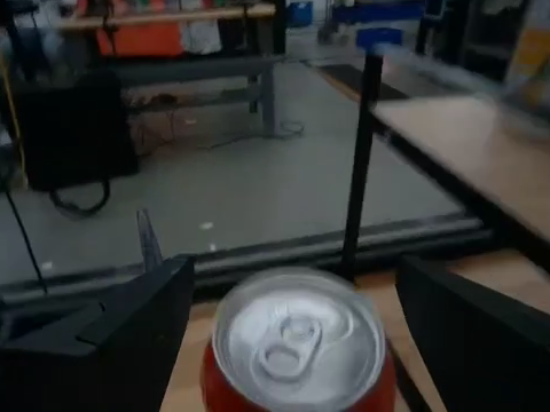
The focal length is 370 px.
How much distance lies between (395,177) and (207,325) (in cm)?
200.8

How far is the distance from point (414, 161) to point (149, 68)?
7.429 feet

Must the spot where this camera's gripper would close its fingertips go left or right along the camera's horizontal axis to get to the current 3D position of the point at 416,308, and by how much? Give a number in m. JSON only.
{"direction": "right", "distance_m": 0.029}

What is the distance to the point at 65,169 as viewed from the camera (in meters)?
1.96

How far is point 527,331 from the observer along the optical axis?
6.4 cm

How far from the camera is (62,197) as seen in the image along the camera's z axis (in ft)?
6.46

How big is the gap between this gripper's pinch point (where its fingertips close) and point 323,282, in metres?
0.03

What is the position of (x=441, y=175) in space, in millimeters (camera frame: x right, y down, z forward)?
(73, -13, 164)

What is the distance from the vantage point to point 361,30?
4.84 m

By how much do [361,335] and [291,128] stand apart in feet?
8.85

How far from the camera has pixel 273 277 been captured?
13.6 centimetres

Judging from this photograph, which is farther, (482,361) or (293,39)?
(293,39)

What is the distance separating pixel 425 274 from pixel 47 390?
80 millimetres

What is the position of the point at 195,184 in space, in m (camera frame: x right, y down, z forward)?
(-0.450, -0.119, 2.082)

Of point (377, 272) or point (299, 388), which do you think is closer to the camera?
point (299, 388)

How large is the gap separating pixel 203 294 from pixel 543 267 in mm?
222

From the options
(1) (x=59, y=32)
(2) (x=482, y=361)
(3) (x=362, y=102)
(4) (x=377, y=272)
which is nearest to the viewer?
(2) (x=482, y=361)

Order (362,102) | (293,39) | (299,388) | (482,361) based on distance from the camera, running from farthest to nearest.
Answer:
(293,39) > (362,102) > (299,388) > (482,361)

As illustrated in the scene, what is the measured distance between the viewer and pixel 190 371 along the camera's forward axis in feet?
0.78

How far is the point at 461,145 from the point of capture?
0.17 meters

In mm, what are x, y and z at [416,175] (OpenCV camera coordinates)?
(809, -174, 2145)

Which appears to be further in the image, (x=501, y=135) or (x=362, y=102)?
(x=362, y=102)

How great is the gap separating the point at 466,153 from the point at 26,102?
6.759ft

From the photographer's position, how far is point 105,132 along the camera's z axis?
2.02 m

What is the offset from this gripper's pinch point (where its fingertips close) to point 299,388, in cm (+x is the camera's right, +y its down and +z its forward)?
(0.0, 3.1, -0.8)

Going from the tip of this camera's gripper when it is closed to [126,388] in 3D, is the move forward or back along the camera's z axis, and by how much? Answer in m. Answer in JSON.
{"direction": "back", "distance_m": 0.044}

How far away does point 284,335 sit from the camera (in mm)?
115
